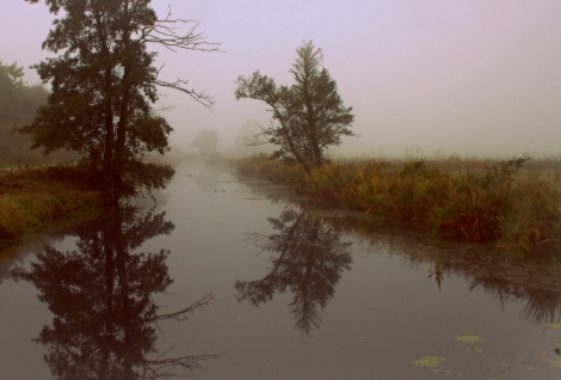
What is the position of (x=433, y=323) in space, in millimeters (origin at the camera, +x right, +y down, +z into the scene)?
(1698, 1503, 6211)

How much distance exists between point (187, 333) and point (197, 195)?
68.0ft

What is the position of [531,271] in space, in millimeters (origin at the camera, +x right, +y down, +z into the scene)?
(3805, 1252, 8646)

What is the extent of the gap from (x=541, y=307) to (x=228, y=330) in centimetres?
386

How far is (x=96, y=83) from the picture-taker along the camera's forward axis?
18679 millimetres

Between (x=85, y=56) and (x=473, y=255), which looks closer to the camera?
(x=473, y=255)

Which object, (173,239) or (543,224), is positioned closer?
(543,224)

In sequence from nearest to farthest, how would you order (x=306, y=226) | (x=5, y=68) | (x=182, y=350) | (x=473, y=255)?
(x=182, y=350)
(x=473, y=255)
(x=306, y=226)
(x=5, y=68)

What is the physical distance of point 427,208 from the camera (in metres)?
13.9

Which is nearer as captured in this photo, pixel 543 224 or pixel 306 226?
pixel 543 224

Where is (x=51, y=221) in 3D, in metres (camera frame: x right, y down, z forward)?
(-6.52, 0.91, 14.07)

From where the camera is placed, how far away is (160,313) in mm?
6427

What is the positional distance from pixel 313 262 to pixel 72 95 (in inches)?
492

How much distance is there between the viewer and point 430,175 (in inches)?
648

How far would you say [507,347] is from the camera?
549 cm

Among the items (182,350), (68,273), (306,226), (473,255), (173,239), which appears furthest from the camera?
(306,226)

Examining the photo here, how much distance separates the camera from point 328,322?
20.4ft

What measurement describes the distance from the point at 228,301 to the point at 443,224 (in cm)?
672

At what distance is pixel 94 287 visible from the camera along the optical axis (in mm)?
7588

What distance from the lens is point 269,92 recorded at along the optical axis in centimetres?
2707

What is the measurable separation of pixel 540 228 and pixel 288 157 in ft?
64.1

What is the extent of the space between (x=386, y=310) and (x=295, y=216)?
398 inches

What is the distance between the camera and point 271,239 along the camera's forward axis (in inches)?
489
